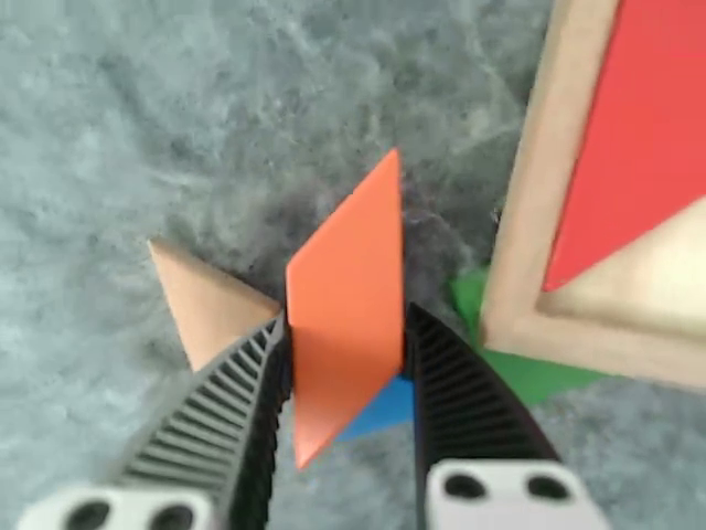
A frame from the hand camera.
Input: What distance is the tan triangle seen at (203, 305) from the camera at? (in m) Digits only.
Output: 0.12
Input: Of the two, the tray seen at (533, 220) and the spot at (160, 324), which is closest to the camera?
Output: tray seen at (533, 220)
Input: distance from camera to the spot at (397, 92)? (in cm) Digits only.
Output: 12
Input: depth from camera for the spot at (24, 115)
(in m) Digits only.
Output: 0.12
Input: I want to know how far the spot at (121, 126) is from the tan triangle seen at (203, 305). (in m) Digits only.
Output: 0.05
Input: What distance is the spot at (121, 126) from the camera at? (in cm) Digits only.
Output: 12
